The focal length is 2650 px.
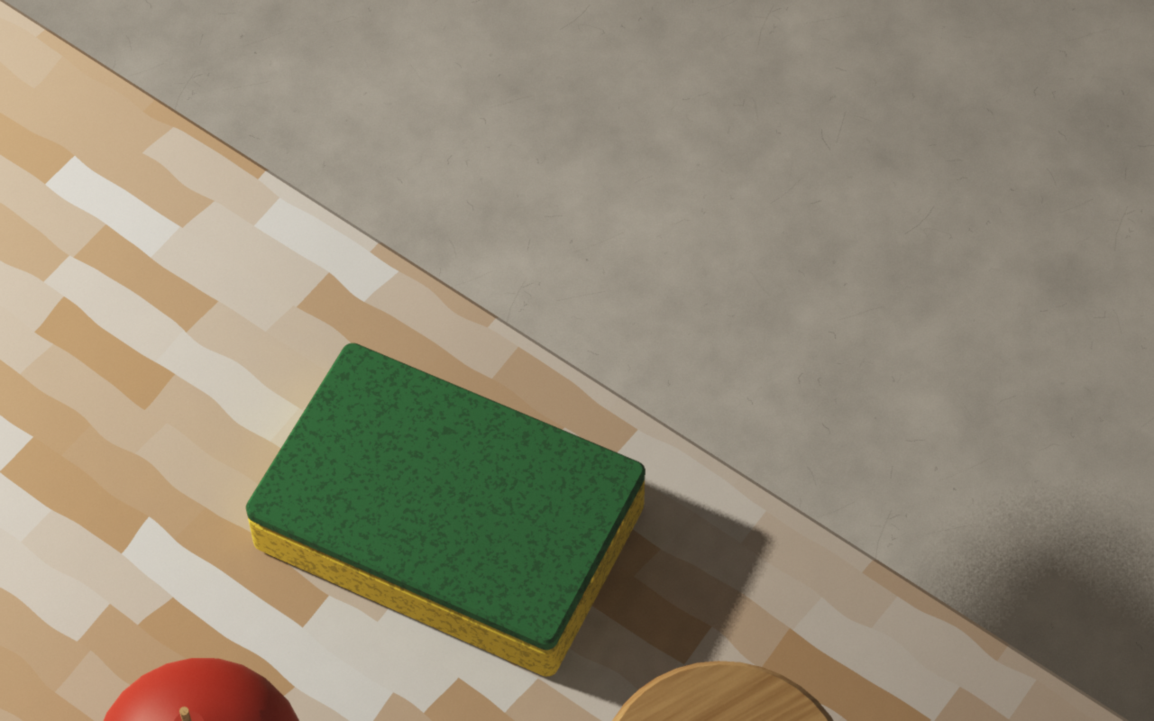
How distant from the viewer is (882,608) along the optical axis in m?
0.83

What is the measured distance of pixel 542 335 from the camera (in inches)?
68.19

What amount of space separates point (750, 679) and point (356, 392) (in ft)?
0.71

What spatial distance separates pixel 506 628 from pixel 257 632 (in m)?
0.08

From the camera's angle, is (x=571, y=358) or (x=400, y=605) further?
(x=571, y=358)

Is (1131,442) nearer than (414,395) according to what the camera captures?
No

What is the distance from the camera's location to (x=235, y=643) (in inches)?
32.34

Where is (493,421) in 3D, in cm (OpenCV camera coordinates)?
(-2.6, 1.9, 83.3)

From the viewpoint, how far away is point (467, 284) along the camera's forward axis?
1.75 m

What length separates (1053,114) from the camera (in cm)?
182.5

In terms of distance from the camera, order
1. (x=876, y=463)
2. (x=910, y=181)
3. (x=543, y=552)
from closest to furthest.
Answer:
(x=543, y=552), (x=876, y=463), (x=910, y=181)

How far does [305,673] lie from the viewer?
81.6cm

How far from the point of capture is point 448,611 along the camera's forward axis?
31.77 inches

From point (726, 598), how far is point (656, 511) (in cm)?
3.8

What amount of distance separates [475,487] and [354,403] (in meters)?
0.05

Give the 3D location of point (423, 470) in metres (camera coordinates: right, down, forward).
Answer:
(-0.048, 0.034, 0.824)

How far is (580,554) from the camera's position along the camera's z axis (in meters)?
0.81
